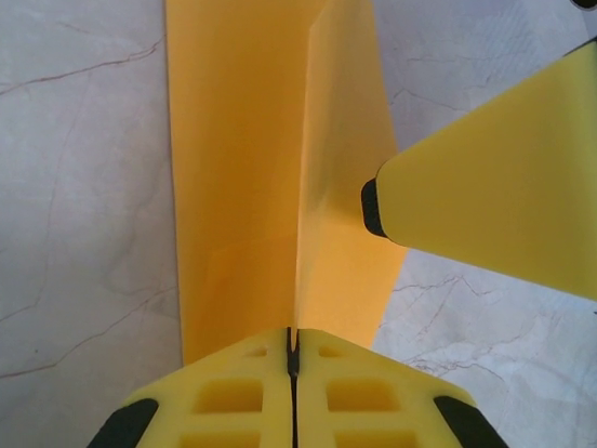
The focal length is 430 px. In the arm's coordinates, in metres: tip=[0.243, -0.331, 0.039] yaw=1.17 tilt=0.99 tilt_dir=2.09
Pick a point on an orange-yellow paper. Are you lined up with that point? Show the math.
Orange-yellow paper: at (282, 130)
Spot straight below the gripper: (237, 347)
Error right in the picture ≈ 0.012 m
Error up in the picture ≈ 0.062 m
Picture right, in the arm's axes = (cos(yaw), sin(yaw)) = (cos(1.17), sin(1.17)) = (0.390, 0.921)
Picture up, in the arm's axes = (-sin(yaw), cos(yaw)) = (-0.921, 0.390)
Move = error right × picture right + error up × picture up = 0.012 × (0.390, 0.921) + 0.062 × (-0.921, 0.390) = (-0.052, 0.035) m
Target = tip + move = (0.243, -0.331) + (-0.052, 0.035) = (0.191, -0.296) m
Distance to move = √((-0.052)² + 0.035²) = 0.063 m
Lined up (within 0.02 m)? 0.063 ≥ 0.02, so no
